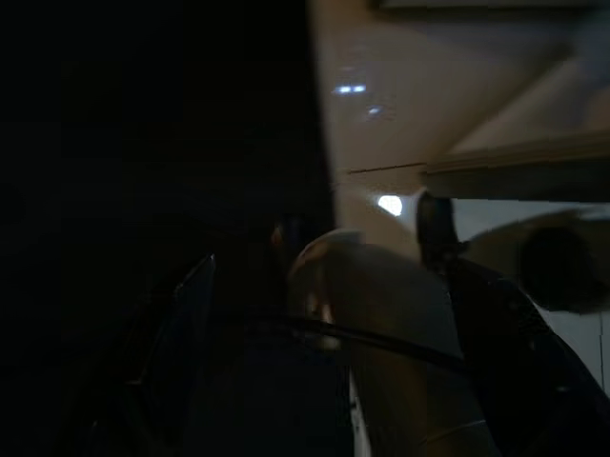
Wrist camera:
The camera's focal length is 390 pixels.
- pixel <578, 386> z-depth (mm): 67
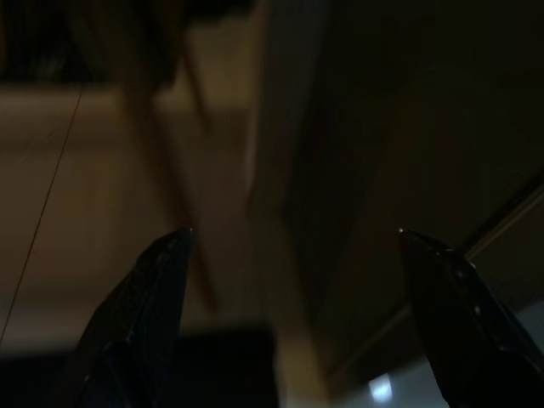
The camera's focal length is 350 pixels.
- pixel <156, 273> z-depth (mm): 81
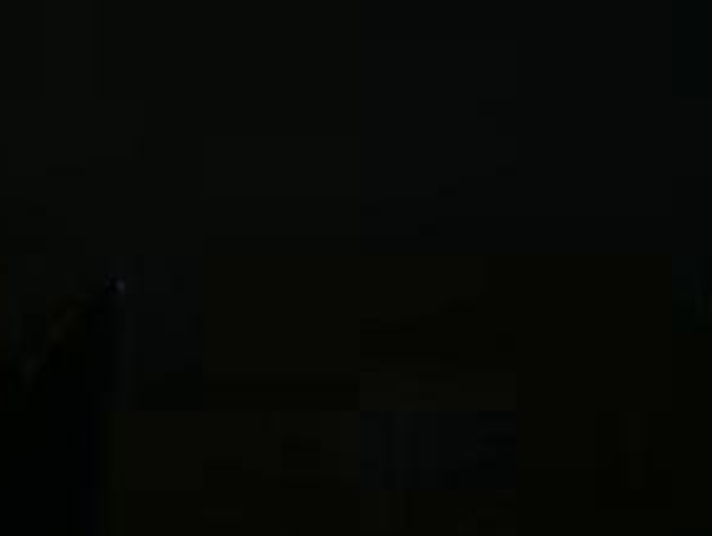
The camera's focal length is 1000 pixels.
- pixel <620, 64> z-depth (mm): 516
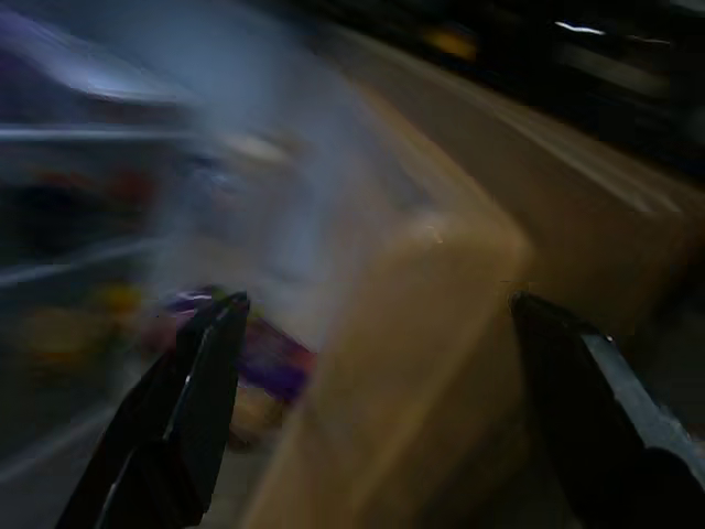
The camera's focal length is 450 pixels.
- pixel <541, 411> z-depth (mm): 93
